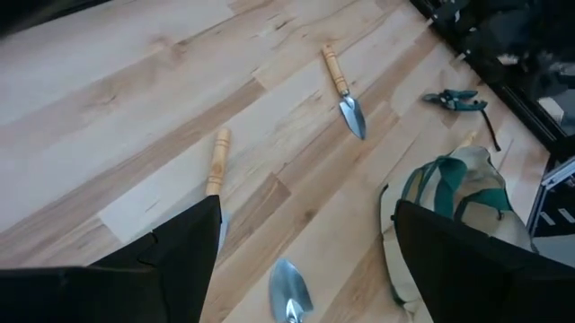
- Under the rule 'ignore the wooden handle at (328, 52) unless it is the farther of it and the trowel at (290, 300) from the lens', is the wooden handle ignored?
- no
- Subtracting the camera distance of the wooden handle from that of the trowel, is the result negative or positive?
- negative
